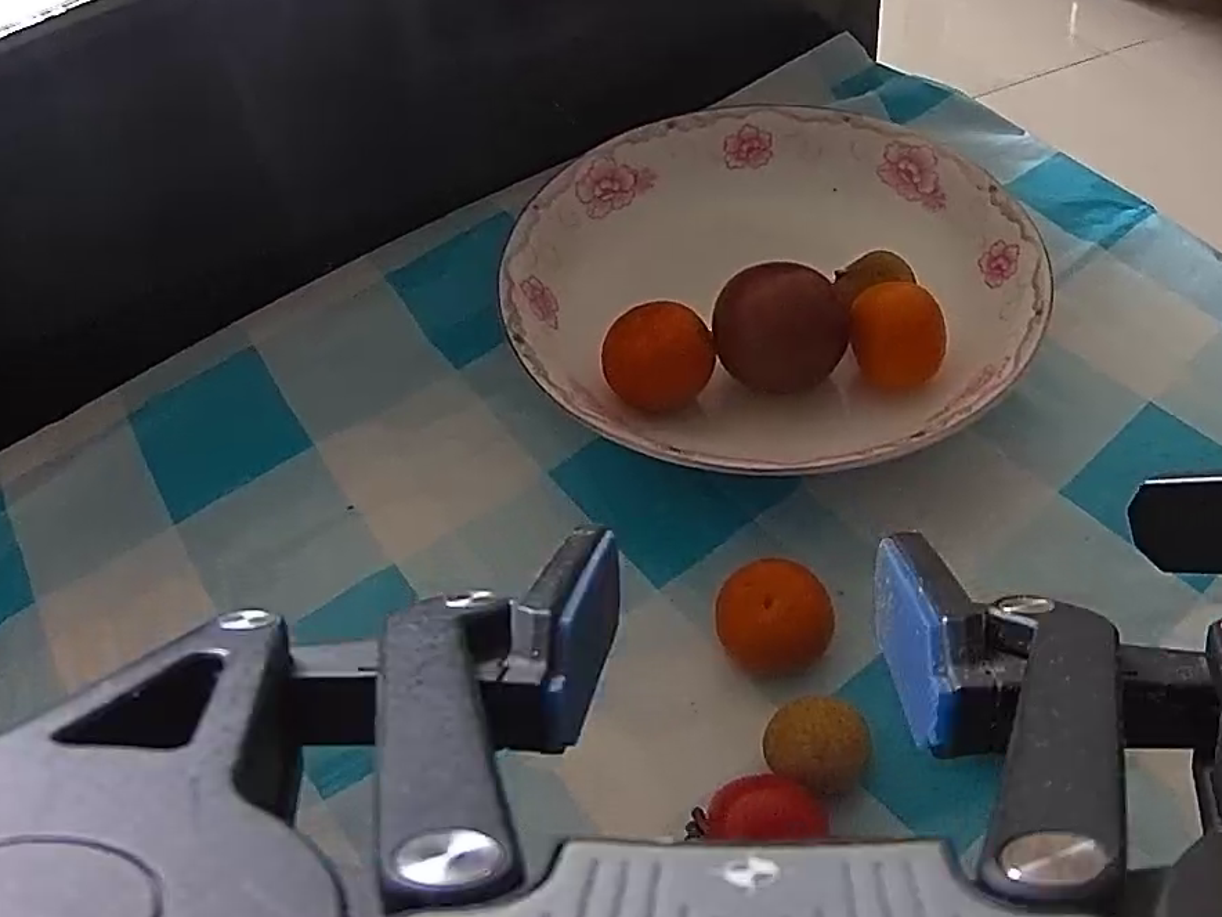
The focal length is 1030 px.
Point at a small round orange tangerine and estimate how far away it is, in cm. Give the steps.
Location: (773, 613)
Edges: (713, 618), (835, 618)
Span in the image = 835 - 713 = 122 px
Physical span ≈ 3.2 cm
Depth = focal length * physical span / span in the image = 1030 * 3.2 / 122 = 27.0 cm
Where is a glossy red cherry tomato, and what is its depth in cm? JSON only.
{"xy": [765, 808], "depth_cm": 21.5}
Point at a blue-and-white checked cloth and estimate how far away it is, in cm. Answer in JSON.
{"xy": [214, 459], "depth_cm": 31.1}
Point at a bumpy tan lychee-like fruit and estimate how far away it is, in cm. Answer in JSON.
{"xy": [814, 744], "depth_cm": 23.0}
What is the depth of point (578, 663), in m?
0.11
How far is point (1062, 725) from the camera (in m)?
0.08
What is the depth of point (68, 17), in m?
0.26
